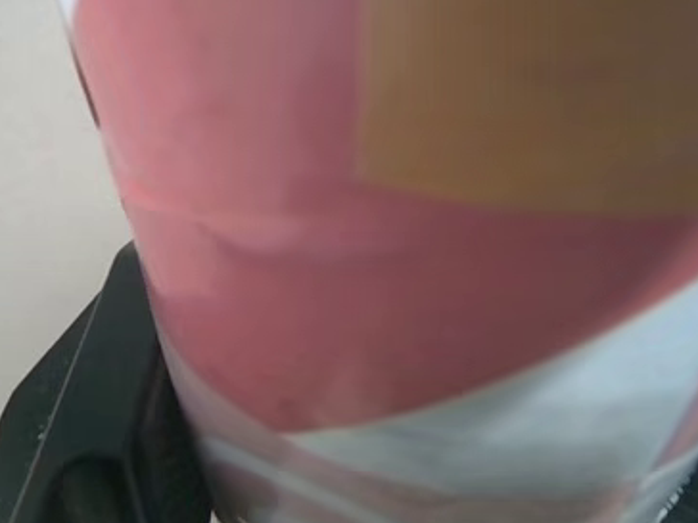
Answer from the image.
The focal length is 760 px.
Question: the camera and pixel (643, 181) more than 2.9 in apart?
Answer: no

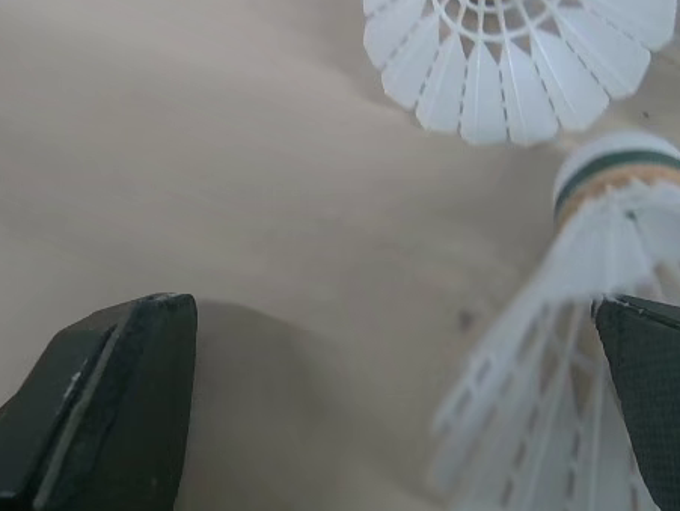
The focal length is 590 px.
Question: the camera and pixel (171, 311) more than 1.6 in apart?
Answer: yes

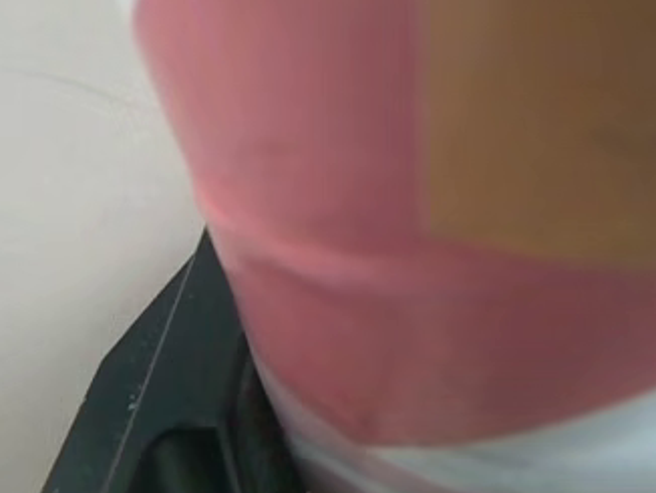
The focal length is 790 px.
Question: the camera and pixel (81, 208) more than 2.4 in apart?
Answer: yes

